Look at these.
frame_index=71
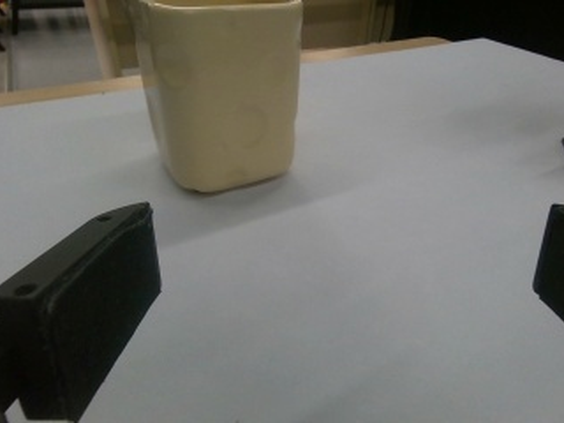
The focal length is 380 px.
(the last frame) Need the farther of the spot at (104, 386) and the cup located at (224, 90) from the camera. the cup located at (224, 90)
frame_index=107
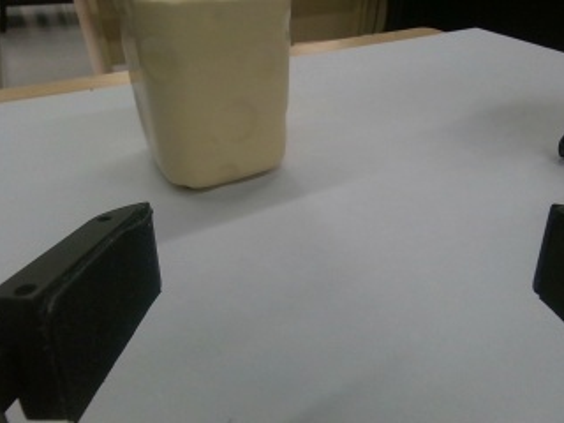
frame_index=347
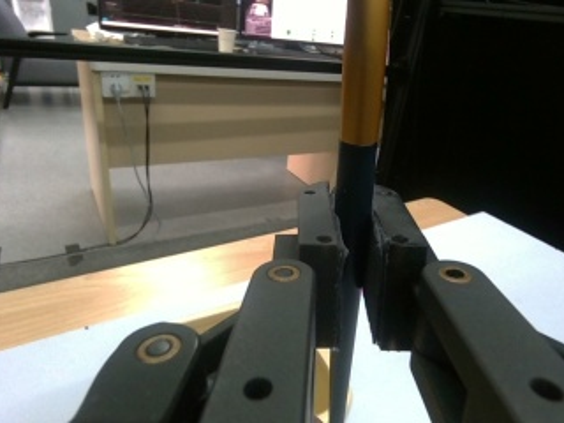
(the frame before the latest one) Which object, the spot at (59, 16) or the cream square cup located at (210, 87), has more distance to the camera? the spot at (59, 16)
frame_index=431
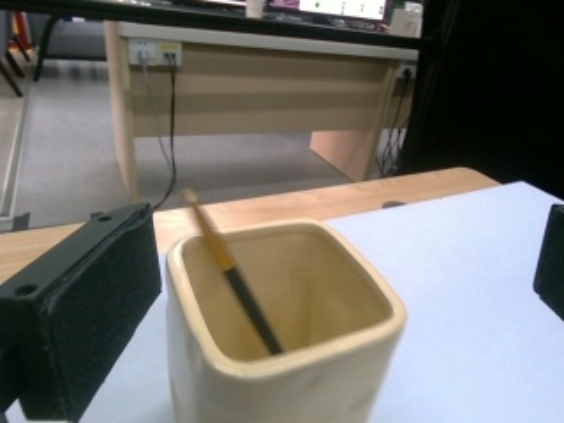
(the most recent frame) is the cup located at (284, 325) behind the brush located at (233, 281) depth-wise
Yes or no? yes
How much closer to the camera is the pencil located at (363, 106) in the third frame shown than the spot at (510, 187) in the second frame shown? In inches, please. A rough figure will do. 7 inches
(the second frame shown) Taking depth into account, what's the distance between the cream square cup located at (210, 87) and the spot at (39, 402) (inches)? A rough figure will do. 7 inches
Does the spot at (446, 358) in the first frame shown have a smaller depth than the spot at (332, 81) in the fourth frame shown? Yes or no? yes
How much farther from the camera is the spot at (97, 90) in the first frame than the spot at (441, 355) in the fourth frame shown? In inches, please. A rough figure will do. 7 inches
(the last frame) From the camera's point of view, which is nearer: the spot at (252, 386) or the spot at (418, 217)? the spot at (252, 386)
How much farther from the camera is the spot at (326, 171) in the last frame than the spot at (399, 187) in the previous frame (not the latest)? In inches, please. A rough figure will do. 24 inches
